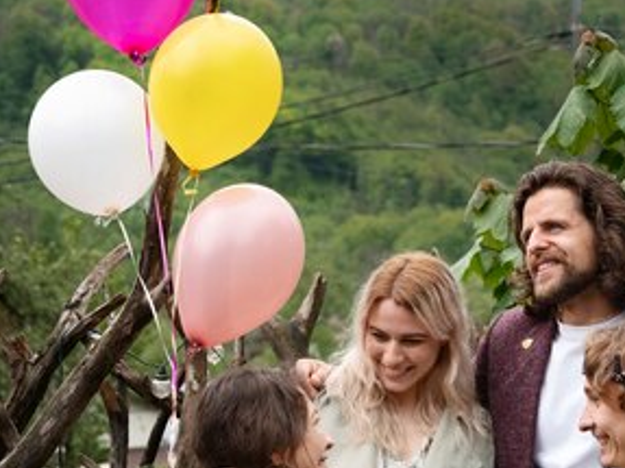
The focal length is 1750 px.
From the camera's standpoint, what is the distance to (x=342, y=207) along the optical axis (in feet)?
100

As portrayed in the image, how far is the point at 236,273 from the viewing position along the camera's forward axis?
10.7 ft

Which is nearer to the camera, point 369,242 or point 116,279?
point 116,279

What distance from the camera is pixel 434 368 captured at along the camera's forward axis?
2.90m

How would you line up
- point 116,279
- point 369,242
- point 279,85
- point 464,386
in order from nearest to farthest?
point 464,386, point 279,85, point 116,279, point 369,242

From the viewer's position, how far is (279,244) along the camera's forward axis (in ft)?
10.8

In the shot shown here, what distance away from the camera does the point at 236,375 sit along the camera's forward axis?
256 centimetres

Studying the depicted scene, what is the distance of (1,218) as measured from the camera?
24856mm

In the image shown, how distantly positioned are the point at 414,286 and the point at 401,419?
23cm

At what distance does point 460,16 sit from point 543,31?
176cm

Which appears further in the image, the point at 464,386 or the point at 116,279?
the point at 116,279

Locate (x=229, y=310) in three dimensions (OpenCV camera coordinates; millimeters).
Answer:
(-154, 142, 3286)

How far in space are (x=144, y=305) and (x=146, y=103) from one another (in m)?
0.40

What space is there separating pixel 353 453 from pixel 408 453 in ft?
0.29

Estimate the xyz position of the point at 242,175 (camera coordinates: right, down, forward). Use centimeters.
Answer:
(-110, -93, 2806)

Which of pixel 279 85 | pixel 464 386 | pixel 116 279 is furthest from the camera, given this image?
pixel 116 279

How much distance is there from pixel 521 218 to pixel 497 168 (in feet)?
90.8

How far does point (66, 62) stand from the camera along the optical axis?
28060mm

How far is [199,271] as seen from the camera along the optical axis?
10.6 feet

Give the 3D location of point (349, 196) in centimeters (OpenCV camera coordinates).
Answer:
(65, -65, 3096)

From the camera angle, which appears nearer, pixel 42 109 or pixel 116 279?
pixel 42 109

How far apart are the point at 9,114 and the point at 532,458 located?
2889cm

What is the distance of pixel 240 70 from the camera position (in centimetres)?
326
